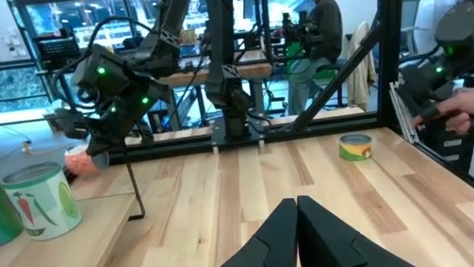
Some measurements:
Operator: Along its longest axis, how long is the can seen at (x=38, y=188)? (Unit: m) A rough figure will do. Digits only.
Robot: 0.09
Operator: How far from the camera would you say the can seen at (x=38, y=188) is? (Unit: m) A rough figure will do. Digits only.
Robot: 0.36
